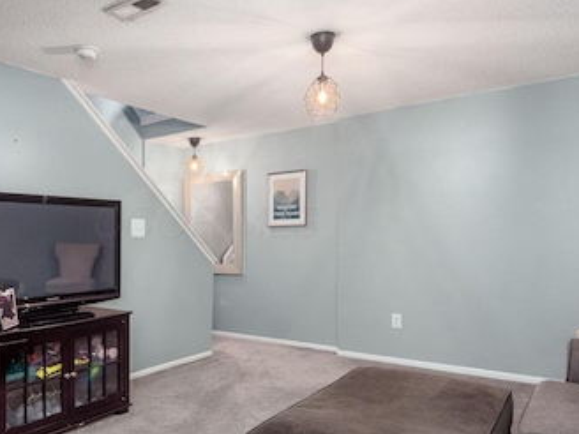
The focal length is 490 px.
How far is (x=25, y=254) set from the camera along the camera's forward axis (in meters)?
2.48

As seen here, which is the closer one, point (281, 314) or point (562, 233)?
point (562, 233)

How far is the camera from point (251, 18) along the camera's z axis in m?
2.46

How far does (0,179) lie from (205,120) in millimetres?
2130

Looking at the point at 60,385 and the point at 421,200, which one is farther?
the point at 421,200

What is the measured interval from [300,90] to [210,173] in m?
1.99

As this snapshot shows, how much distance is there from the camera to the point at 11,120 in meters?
2.79

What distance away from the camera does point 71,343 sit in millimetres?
2533

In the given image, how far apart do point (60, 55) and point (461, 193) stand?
306cm

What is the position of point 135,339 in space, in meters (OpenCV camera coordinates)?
(-1.19, 0.94, 3.60)

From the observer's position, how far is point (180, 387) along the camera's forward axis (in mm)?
3406

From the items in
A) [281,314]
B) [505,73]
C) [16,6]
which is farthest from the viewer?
[281,314]

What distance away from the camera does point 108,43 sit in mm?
2656

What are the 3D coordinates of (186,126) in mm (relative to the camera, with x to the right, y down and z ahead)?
(-1049, -897, 4765)

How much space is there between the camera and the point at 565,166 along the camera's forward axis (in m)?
3.78

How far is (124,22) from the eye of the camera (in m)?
2.40

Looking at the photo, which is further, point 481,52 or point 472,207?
point 472,207

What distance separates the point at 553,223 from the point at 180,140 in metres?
3.49

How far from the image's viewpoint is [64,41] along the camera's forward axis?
8.45ft

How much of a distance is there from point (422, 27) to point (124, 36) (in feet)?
5.14

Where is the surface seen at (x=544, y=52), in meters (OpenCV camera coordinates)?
(1.45, -0.97, 3.21)

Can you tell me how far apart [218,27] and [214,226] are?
3106 millimetres

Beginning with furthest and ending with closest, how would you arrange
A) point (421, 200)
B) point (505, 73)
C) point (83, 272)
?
point (421, 200), point (505, 73), point (83, 272)
